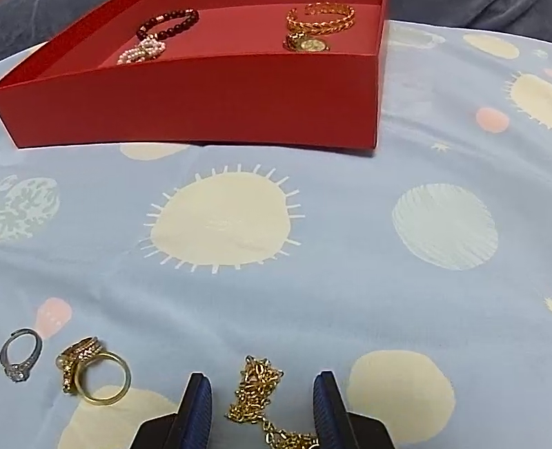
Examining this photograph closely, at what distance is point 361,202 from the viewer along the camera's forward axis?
18.0cm

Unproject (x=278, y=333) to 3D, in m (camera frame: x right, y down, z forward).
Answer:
(0.001, 0.037, 0.141)

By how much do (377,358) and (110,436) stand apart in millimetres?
92

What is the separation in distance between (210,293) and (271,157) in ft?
0.27

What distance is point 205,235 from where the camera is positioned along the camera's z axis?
0.18 m

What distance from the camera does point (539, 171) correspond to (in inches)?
7.23

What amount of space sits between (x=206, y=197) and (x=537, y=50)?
306 mm

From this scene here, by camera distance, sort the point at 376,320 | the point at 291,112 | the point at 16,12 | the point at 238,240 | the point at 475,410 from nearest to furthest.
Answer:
1. the point at 475,410
2. the point at 376,320
3. the point at 238,240
4. the point at 291,112
5. the point at 16,12

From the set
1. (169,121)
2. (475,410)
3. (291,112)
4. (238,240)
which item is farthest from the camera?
(169,121)

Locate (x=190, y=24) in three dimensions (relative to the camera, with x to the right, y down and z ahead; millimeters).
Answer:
(-77, -189, 363)

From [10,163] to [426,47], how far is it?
306mm

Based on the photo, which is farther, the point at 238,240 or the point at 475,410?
the point at 238,240

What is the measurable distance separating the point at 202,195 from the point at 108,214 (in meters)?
0.05

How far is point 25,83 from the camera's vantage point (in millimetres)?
211

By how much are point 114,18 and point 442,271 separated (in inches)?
13.73

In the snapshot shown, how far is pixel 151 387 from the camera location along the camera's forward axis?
0.13m

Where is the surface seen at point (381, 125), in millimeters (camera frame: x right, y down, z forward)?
(56, -53, 216)

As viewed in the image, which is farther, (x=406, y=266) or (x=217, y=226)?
(x=217, y=226)

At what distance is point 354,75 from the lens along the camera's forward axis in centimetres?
17.0

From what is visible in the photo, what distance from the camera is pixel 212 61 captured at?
0.594ft

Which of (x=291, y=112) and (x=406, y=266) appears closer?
(x=406, y=266)

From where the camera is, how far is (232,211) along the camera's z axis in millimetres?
184

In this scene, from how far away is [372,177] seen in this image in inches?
7.50
